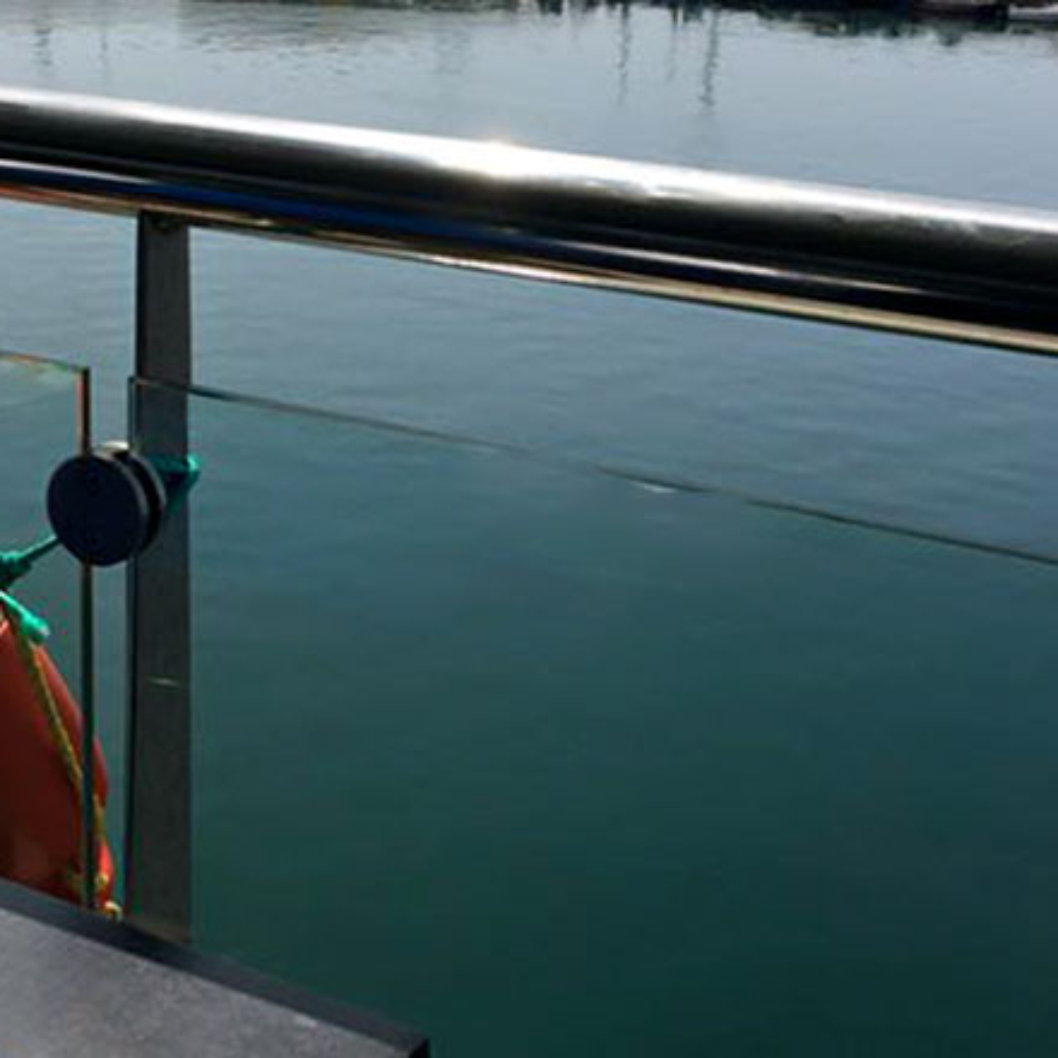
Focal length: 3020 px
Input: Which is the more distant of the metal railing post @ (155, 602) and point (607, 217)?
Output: The metal railing post @ (155, 602)
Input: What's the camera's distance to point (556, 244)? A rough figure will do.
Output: 193 cm
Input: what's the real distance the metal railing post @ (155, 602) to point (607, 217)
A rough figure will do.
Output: 49 cm
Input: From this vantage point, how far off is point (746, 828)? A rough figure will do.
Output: 238 cm
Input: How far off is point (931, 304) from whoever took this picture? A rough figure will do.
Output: 184 cm
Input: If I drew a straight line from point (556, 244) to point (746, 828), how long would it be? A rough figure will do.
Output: 64 cm
